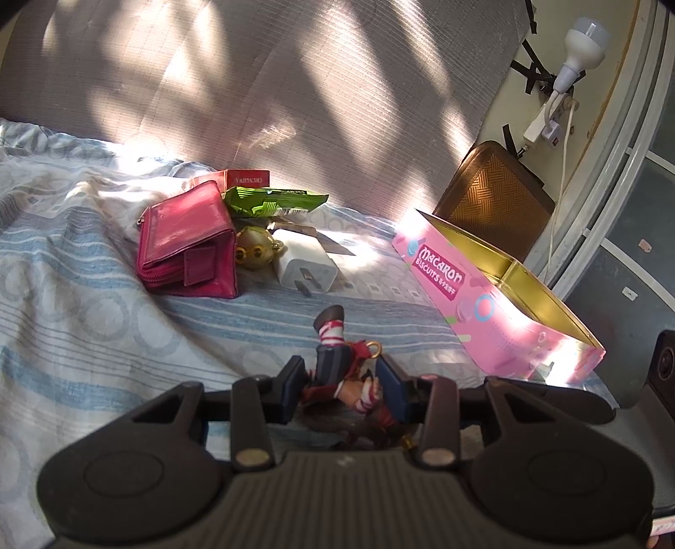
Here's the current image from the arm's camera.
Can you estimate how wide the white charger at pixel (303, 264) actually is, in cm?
5.3 cm.

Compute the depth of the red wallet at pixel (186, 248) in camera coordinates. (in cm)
17.3 cm.

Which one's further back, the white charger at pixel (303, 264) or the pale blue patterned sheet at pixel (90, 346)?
The white charger.

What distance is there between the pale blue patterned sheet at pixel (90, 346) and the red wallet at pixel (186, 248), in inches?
3.3 in.

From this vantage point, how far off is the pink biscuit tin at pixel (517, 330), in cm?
27.1 cm.

